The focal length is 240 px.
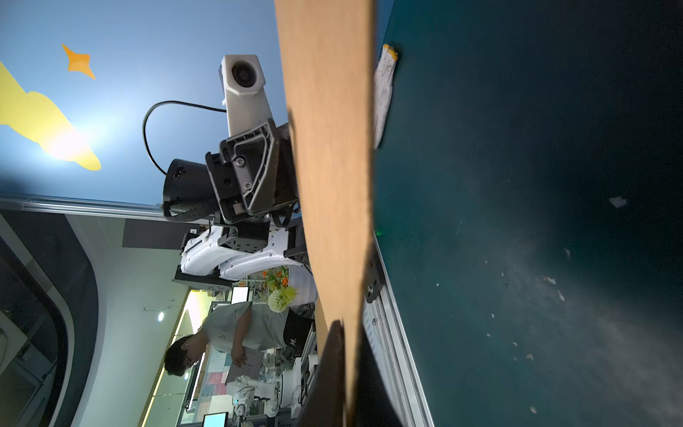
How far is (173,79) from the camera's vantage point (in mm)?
557

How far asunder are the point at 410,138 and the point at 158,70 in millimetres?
581

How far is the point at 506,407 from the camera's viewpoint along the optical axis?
18.4 centimetres

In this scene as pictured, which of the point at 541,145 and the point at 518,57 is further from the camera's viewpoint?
the point at 518,57

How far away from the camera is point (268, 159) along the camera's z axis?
6.68 inches

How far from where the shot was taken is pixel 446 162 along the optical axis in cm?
27.7

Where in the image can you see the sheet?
[332,147]

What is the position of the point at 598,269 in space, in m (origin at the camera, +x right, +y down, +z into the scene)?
(0.149, 0.039, 0.140)

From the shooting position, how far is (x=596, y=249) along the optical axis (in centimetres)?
14.2

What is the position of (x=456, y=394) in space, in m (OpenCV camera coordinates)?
(0.110, 0.176, 0.232)

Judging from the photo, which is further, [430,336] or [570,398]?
[430,336]

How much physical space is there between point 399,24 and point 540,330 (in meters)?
0.473

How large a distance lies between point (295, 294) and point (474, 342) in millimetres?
655

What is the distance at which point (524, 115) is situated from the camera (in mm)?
192

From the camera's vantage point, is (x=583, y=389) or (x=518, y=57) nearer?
(x=583, y=389)

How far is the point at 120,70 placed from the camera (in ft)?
1.740

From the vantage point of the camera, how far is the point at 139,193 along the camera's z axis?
0.714 m

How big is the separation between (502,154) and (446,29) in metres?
0.189
